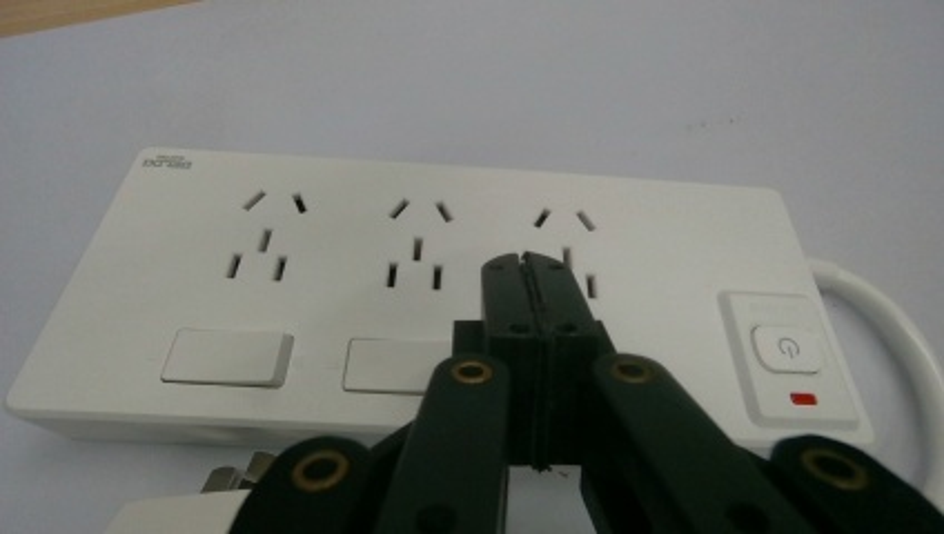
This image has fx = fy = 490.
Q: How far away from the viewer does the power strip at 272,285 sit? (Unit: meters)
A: 0.13m
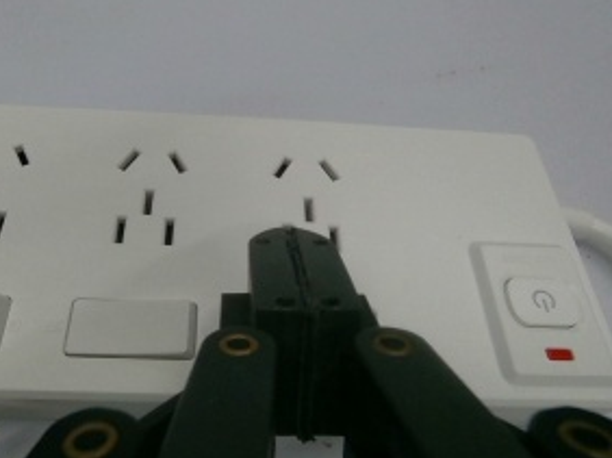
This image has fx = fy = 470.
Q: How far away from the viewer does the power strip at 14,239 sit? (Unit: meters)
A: 0.12m
